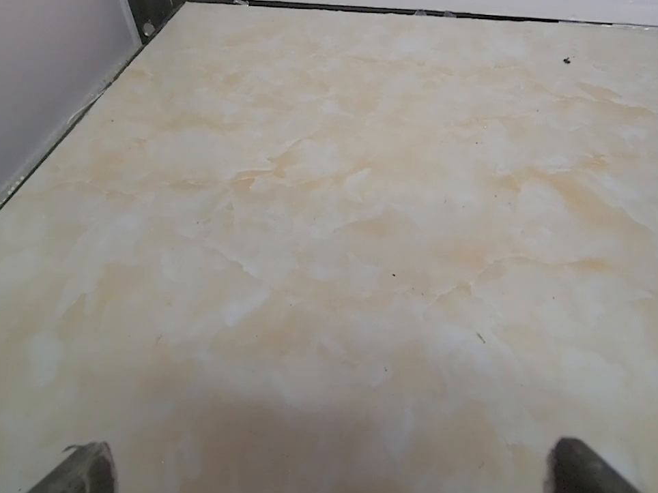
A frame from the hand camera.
**Question:** Please determine how far apart the surface at (x=241, y=443) and the surface at (x=358, y=466) are. Use inches.
**Answer:** Straight-line distance, the surface at (x=241, y=443) to the surface at (x=358, y=466): 1.7in.

**Question:** Please determine how far apart the surface at (x=326, y=228) and the surface at (x=412, y=467) are. Use inches.
**Answer:** Straight-line distance, the surface at (x=326, y=228) to the surface at (x=412, y=467): 4.4in.

**Question:** Please determine how far apart the surface at (x=97, y=397) and the surface at (x=57, y=375) are. Use inches.
**Answer:** Straight-line distance, the surface at (x=97, y=397) to the surface at (x=57, y=375): 0.9in.

**Question:** Who's farther from the camera here, the surface at (x=57, y=375) or the surface at (x=526, y=8)?
**Answer:** Between the surface at (x=57, y=375) and the surface at (x=526, y=8), the object deeper in the scene is the surface at (x=526, y=8).

**Question:** The surface at (x=326, y=228): how much farther than the surface at (x=358, y=466), in inches?
**Answer:** The offset in depth of the surface at (x=326, y=228) relative to the surface at (x=358, y=466) is 2.7in.

**Question:** How far into the scene is the surface at (x=412, y=467), counting from the camera, in inches?
**Answer:** Seen from the camera, the surface at (x=412, y=467) lies at a depth of 6.7in.

**Question:** Depth of the surface at (x=97, y=397) from the viewer, in inches?
**Answer:** As far as I can tell, the surface at (x=97, y=397) is 7.4in from the camera.

